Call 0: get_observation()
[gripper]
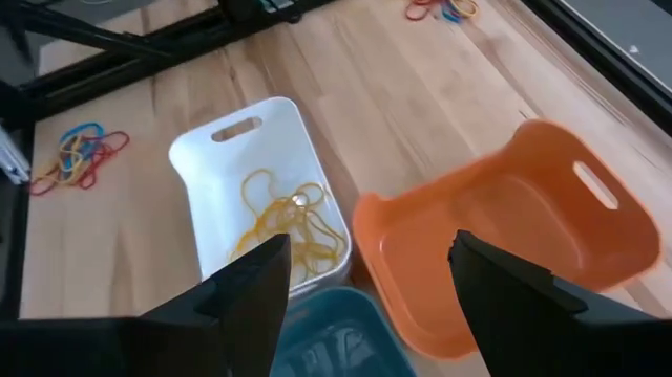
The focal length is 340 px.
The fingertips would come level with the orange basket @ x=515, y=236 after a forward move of 19.9 cm.
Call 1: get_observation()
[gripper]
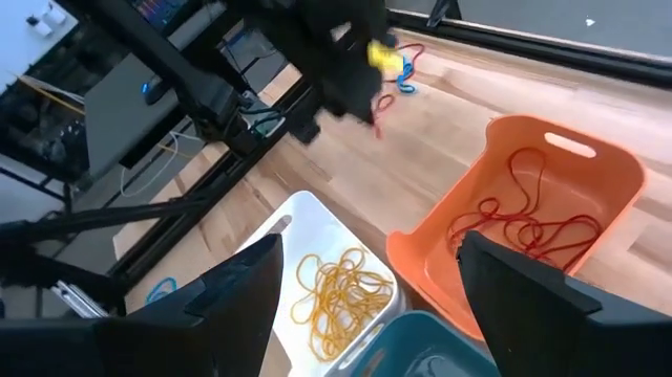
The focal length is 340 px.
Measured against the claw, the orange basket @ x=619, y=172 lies right.
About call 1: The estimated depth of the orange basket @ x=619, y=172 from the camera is 29.6 cm.
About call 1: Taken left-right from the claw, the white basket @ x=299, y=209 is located 6.8 cm left.
